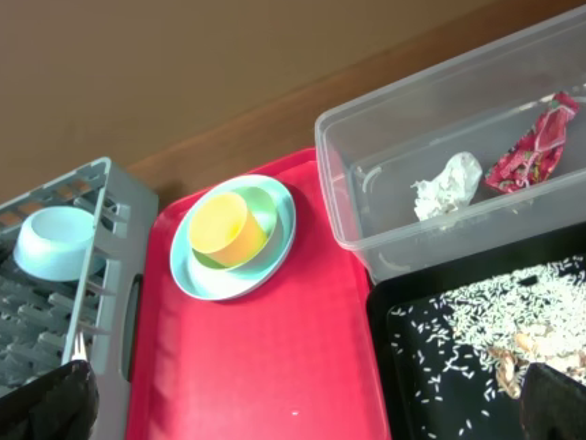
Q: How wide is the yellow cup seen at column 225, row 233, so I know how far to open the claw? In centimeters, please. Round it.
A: Best guess: 7 cm.
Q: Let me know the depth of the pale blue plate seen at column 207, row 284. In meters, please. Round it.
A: Estimated at 0.56 m.
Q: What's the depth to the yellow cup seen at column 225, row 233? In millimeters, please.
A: It's roughly 473 mm from the lens.
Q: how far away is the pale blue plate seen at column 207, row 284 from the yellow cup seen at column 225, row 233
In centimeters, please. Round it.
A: I'd say 11 cm.
